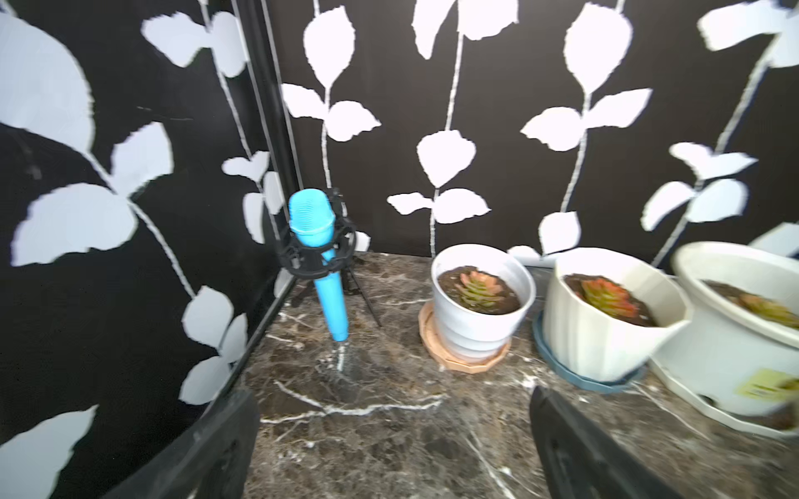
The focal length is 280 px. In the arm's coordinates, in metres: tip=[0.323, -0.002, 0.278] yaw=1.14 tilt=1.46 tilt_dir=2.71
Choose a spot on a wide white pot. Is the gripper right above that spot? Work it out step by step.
Wide white pot: pixel (475, 335)
Spot straight below the gripper: below the picture
Offset right in the picture: about 0.102 m
Offset up in the picture: about 0.177 m
Picture right, in the arm's axes = (cos(yaw), sin(yaw)) = (cos(1.14), sin(1.14)) = (0.418, 0.909)
Picture up, in the arm's axes = (-sin(yaw), cos(yaw)) = (-0.909, 0.418)
Move = offset right * picture right + offset up * picture up = 0.102 * (0.418, 0.909) + 0.177 * (-0.909, 0.418) = (-0.118, 0.167) m
New position = tip + move = (0.323, -0.002) + (-0.118, 0.167) = (0.205, 0.165) m
Distance to move = sqrt((-0.118)^2 + 0.167^2) = 0.204 m
Lined up (within 0.02 m)? 0.204 >= 0.02, so no
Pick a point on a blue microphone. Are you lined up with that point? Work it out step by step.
Blue microphone: pixel (312, 215)
Spot straight below the gripper: below the picture
Offset right in the picture: about -0.086 m
Offset up in the picture: about 0.217 m
Picture right, in the arm's axes = (cos(yaw), sin(yaw)) = (cos(1.14), sin(1.14)) = (0.418, 0.909)
Picture up, in the arm's axes = (-sin(yaw), cos(yaw)) = (-0.909, 0.418)
Move = offset right * picture right + offset up * picture up = -0.086 * (0.418, 0.909) + 0.217 * (-0.909, 0.418) = (-0.233, 0.013) m
New position = tip + move = (0.323, -0.002) + (-0.233, 0.013) = (0.090, 0.011) m
Distance to move = sqrt((-0.233)^2 + 0.013^2) = 0.233 m
Lined up (within 0.02 m)? 0.233 >= 0.02, so no
